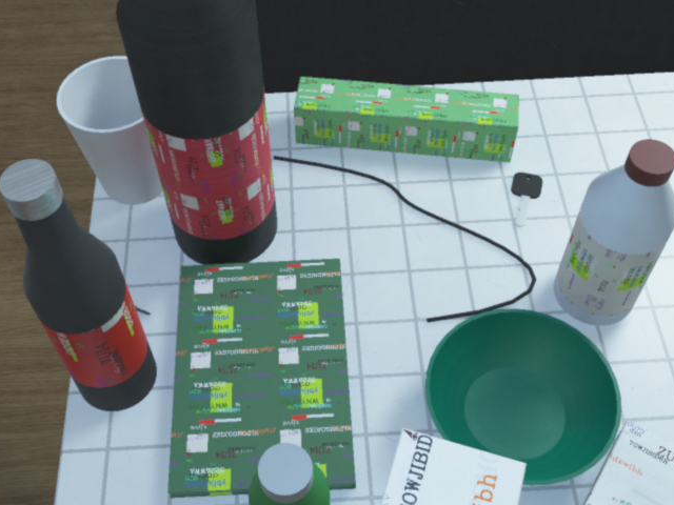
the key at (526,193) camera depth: 75.0 cm
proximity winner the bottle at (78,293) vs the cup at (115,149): the bottle
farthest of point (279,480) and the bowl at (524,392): the bowl at (524,392)
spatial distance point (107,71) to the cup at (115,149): 7.8 cm
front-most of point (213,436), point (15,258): point (213,436)
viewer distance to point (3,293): 142.5 cm
